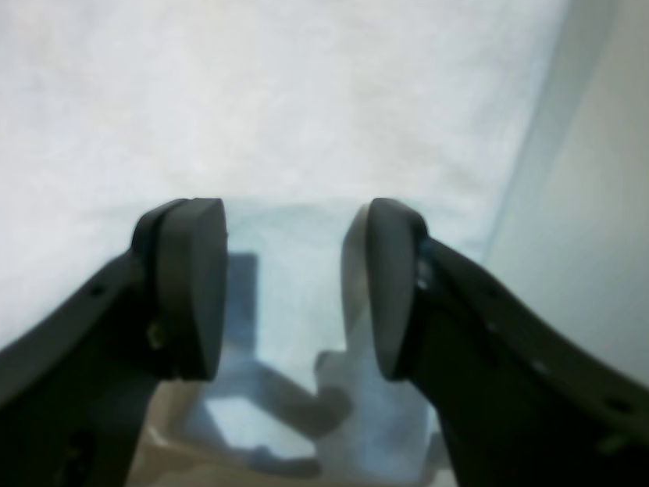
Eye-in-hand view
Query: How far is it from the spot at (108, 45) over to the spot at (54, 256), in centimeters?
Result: about 5.9 cm
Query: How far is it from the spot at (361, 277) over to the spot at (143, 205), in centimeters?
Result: about 6.7 cm
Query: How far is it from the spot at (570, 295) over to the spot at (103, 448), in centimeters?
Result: about 14.6 cm
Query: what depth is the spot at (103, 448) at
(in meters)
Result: about 0.072 m
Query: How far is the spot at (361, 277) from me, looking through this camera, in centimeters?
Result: about 13.2 cm
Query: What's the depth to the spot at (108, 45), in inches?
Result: about 4.5 in
